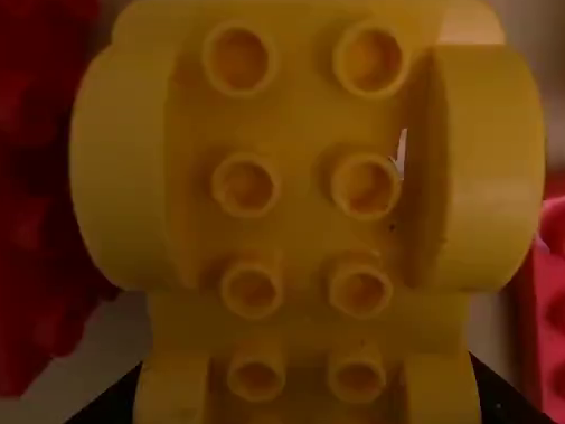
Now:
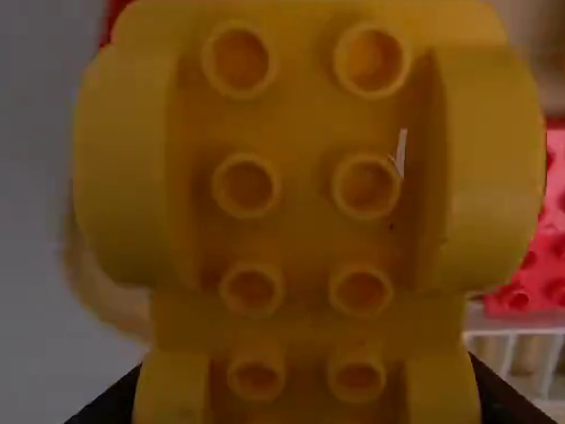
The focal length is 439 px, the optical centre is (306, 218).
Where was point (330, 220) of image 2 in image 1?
moved
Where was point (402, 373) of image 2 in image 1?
on the gripper
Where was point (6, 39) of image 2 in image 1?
out of view
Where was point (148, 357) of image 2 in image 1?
on the gripper
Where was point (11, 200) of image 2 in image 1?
out of view
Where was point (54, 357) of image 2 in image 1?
out of view
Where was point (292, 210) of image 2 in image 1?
moved
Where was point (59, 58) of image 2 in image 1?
out of view
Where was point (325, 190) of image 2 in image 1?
moved
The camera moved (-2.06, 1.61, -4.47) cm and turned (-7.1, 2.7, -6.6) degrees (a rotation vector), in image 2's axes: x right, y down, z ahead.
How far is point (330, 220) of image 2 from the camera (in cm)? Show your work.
Match in image 1: it moved, so can't triangulate
Depth ≈ 6.2 cm
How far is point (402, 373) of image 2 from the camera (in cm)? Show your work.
Match in image 1: it moves with the camera, so can't triangulate
Depth ≈ 7.1 cm
